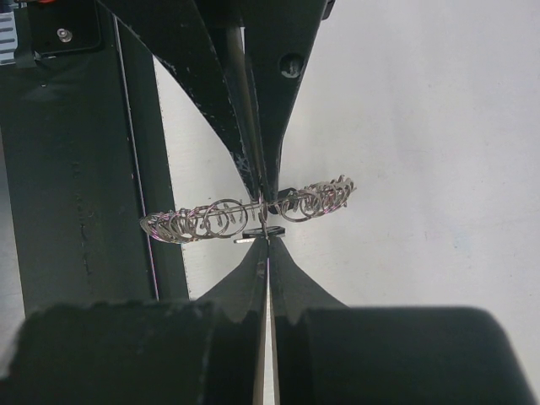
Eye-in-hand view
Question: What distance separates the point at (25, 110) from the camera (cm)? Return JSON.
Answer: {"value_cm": 34.1}

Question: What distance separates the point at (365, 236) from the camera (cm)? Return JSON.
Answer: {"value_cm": 35.7}

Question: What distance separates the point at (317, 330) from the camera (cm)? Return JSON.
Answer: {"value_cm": 3.2}

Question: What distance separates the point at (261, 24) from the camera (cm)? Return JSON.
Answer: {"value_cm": 8.6}

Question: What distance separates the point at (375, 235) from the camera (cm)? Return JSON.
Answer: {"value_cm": 35.8}

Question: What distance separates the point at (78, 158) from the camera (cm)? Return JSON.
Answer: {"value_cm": 34.2}

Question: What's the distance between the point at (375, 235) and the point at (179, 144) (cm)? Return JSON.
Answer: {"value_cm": 23.4}

